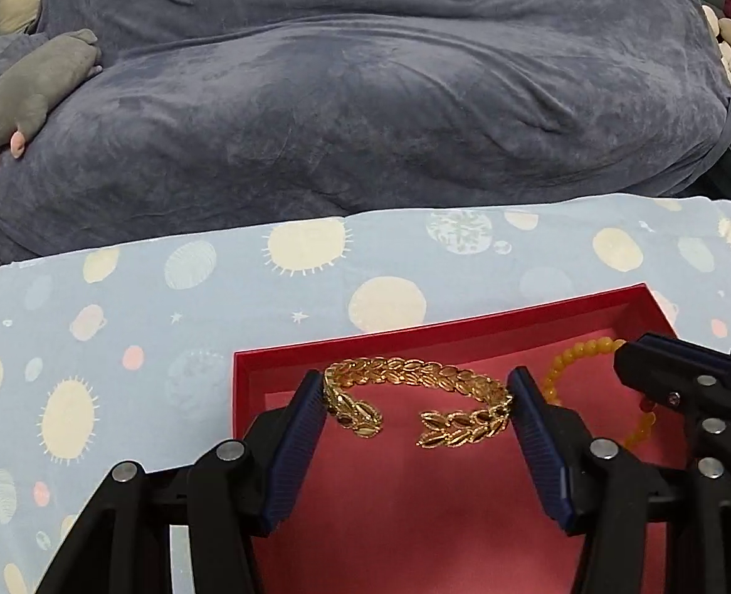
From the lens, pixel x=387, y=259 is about 28 cm away.
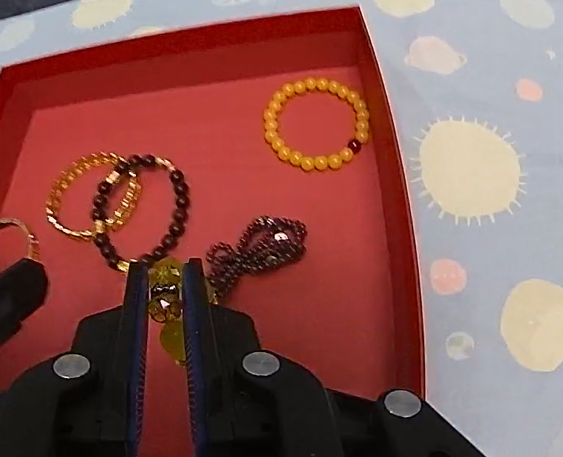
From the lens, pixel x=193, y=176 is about 26 cm away.
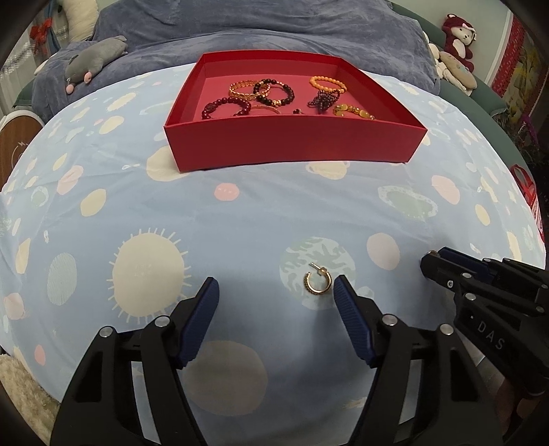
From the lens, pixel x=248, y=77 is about 29 cm away.
